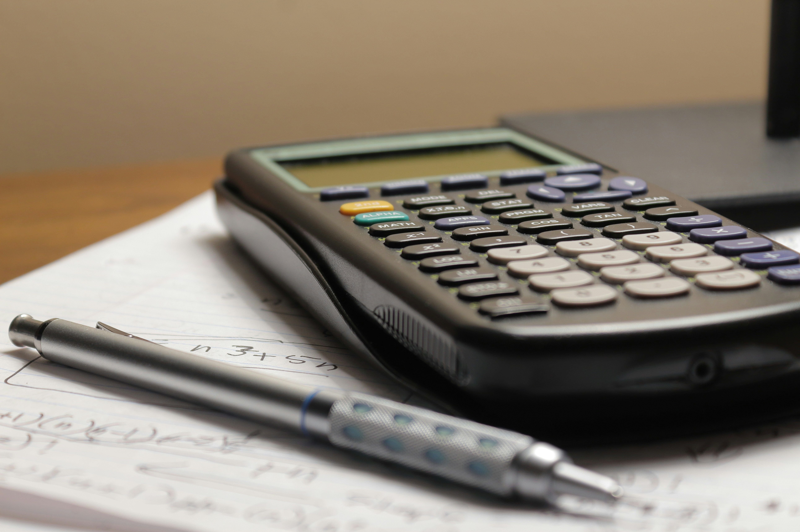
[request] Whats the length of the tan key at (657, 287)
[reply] I'd guess 0.5 in.
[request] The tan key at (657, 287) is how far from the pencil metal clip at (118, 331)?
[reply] It comes to 4.4 in.
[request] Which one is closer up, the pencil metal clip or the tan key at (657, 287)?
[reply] the tan key
